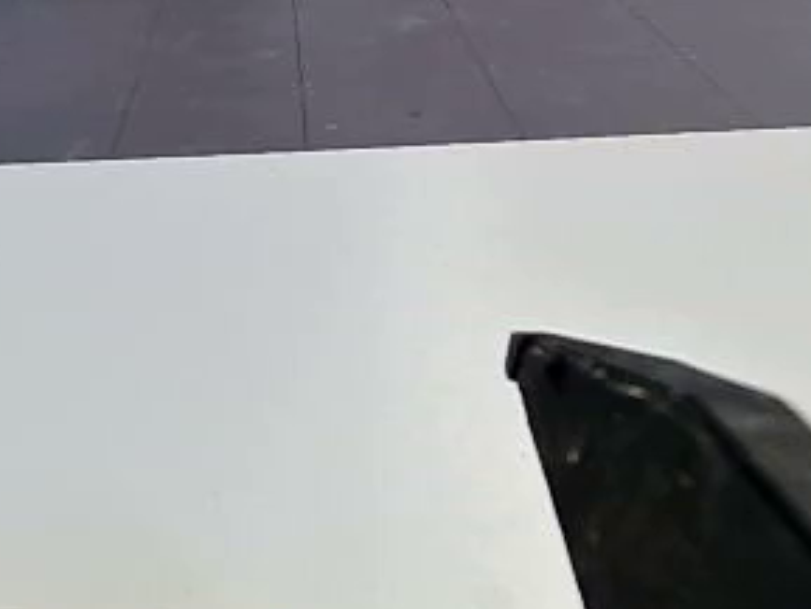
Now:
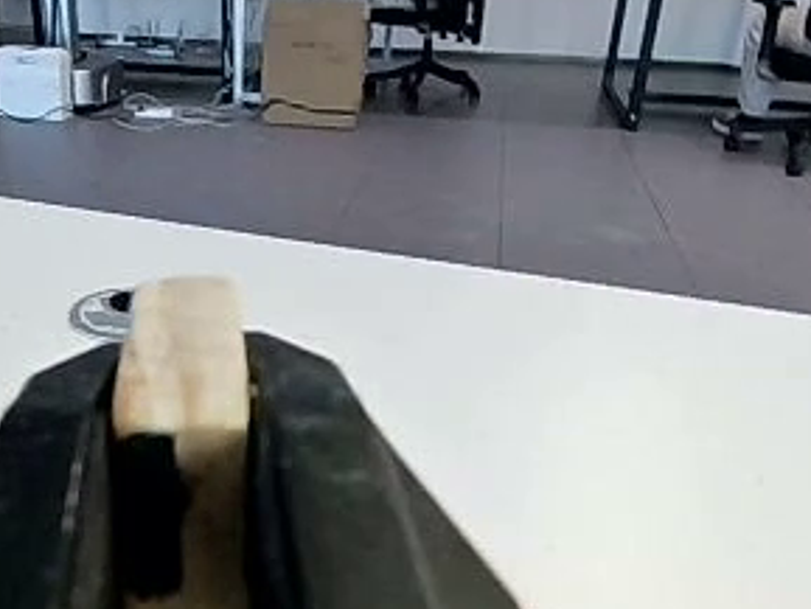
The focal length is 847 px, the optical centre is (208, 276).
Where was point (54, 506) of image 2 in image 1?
on the gripper
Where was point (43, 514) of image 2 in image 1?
on the gripper
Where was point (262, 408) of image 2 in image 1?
on the gripper
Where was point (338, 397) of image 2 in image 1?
on the gripper
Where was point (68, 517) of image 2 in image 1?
on the gripper
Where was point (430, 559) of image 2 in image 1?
on the gripper
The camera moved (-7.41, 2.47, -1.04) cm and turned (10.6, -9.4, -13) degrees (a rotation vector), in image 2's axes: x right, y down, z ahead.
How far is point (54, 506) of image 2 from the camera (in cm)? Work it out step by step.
Match in image 1: it moves with the camera, so can't triangulate
Depth ≈ 6.5 cm
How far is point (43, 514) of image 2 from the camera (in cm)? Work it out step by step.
Match in image 1: it moves with the camera, so can't triangulate
Depth ≈ 6.4 cm
